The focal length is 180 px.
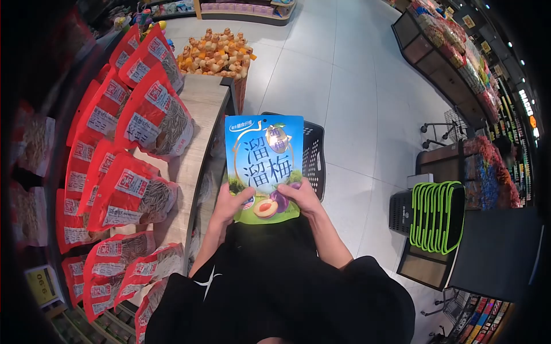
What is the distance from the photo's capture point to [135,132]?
303mm

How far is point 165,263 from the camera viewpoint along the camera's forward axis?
380 millimetres

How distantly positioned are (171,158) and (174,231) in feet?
0.802

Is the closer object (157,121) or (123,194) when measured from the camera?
(123,194)

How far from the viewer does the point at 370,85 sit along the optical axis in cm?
184.9

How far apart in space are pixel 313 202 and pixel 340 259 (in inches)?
6.45

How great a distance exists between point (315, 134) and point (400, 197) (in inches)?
44.36

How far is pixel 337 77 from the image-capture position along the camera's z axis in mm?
1730

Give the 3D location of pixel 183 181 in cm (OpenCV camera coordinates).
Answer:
(-31.1, 0.7, 51.4)

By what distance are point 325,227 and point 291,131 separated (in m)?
0.238

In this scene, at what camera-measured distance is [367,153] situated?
1635 millimetres

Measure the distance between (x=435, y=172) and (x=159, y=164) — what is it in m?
2.350

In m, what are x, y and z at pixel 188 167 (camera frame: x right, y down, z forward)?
(-0.299, -0.038, 0.523)

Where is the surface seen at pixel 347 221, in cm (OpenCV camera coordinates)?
(64.4, 40.4, 157.0)

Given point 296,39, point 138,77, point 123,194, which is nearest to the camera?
point 123,194

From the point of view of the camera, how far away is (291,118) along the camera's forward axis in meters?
0.388

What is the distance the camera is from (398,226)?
4.644 feet

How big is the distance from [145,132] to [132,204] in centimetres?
17.9

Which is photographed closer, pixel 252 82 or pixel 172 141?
pixel 172 141

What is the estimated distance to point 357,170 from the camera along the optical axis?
1600 millimetres

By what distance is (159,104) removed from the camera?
1.105ft

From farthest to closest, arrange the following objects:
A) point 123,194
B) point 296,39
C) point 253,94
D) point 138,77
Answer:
point 296,39
point 253,94
point 138,77
point 123,194
